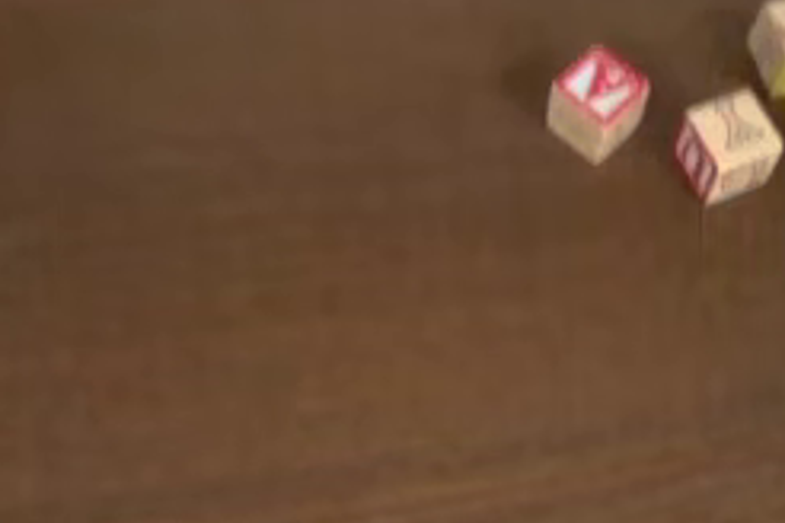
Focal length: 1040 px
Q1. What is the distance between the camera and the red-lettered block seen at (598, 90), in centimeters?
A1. about 42.5 centimeters

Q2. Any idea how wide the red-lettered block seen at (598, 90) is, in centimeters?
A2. about 3.5 centimeters

